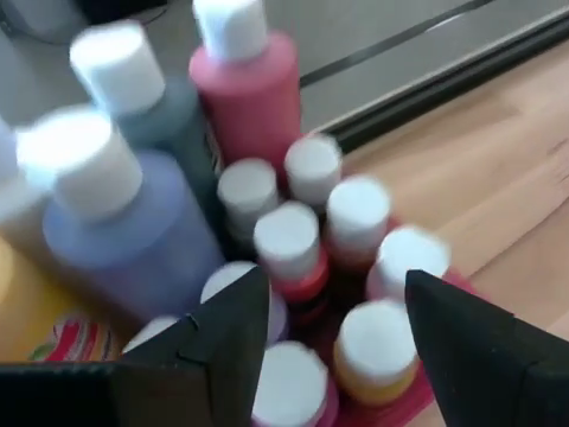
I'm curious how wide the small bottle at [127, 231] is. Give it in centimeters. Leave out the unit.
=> 4.9
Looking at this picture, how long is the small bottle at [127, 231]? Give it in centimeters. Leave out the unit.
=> 7.2
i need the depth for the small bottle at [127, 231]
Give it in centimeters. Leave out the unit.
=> 12.0
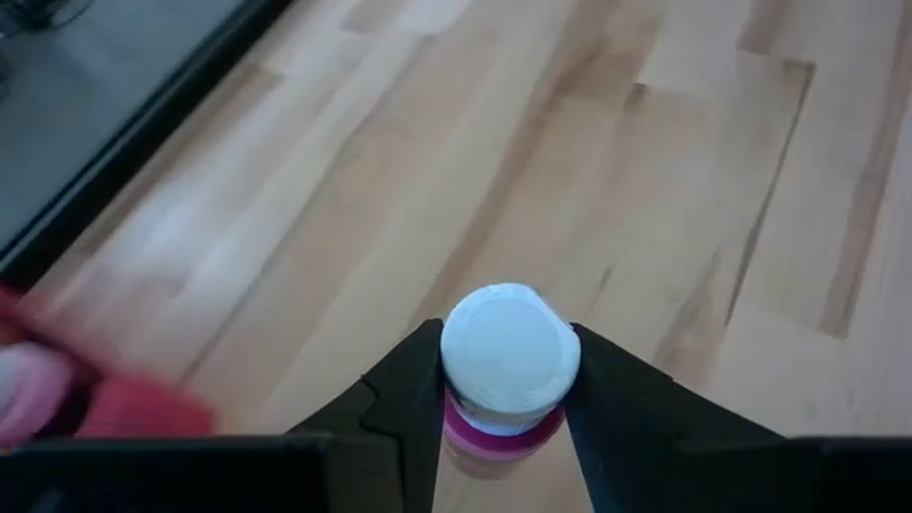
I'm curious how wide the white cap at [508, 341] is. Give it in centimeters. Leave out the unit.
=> 2.7
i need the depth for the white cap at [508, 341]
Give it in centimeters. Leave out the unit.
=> 8.7
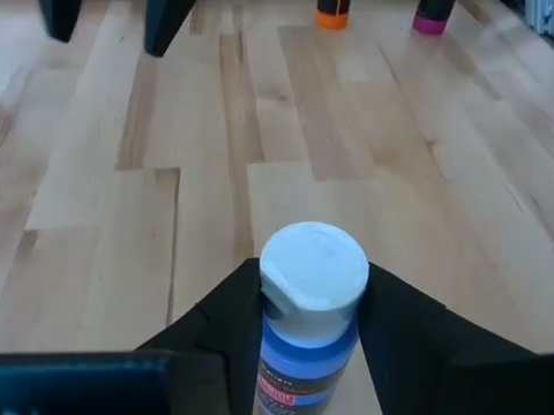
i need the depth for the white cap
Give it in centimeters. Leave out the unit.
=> 9.3
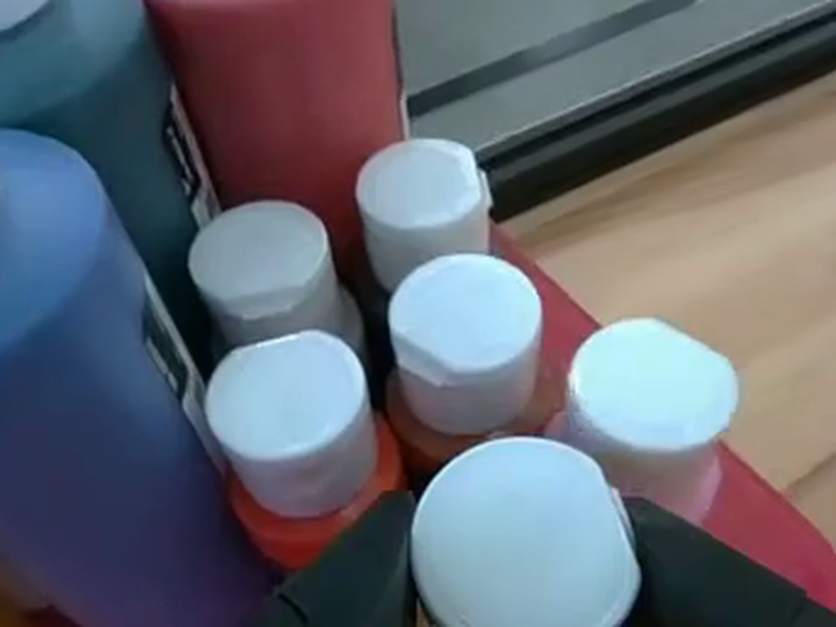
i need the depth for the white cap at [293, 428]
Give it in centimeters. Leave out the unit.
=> 12.6
